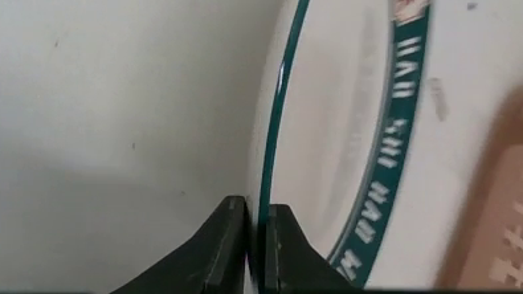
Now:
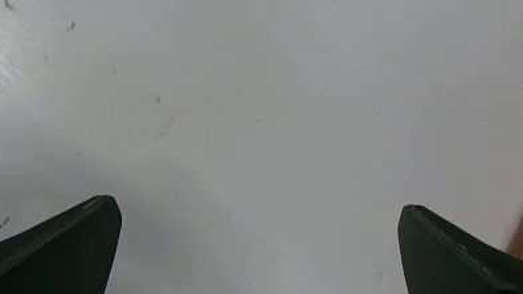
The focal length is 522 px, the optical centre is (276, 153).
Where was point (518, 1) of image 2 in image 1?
out of view
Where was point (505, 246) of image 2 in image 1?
[431, 285]
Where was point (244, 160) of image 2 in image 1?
out of view
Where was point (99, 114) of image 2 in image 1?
out of view
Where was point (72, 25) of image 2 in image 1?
out of view
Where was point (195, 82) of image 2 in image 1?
out of view
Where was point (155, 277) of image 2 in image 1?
out of view
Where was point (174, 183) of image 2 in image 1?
out of view
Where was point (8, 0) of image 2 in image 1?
out of view
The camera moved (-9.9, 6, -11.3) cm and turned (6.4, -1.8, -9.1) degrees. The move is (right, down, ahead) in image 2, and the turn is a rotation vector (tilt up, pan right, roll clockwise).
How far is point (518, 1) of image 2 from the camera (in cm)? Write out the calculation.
In image 1: out of view, so can't triangulate
Estimated depth ≈ 41.1 cm
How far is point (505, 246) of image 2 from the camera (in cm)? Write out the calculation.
In image 1: (431, 285)
Lens distortion: small
With the camera's turn undone = (431, 285) rotated by (-6.4, 1.8, 9.1) degrees = (427, 376)
Shift in y = 376 − 246 = 130 px
Pixels from centre = 376 − 153 = 223 px
Depth = (focal length × move down − pixels from centre × move ahead) / shift = (522 × 6 − 223 × (-11.3)) / 130 = (3132 − (-2519.9)) / 130 = 5651.9 / 130 = 43.5 cm
